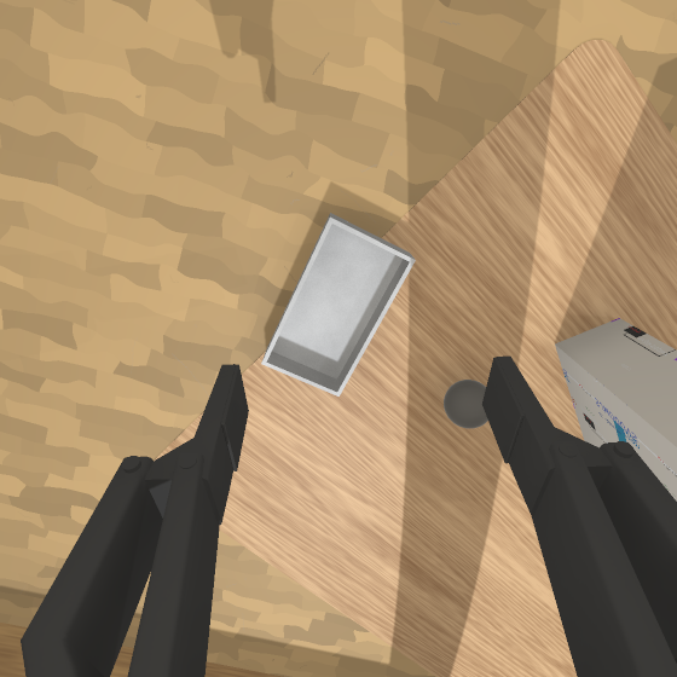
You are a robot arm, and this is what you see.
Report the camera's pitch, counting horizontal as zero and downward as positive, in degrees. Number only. 68
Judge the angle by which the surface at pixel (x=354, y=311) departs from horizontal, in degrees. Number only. 0
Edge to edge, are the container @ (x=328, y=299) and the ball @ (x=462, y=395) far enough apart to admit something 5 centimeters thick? yes
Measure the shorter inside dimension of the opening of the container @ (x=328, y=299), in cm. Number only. 5
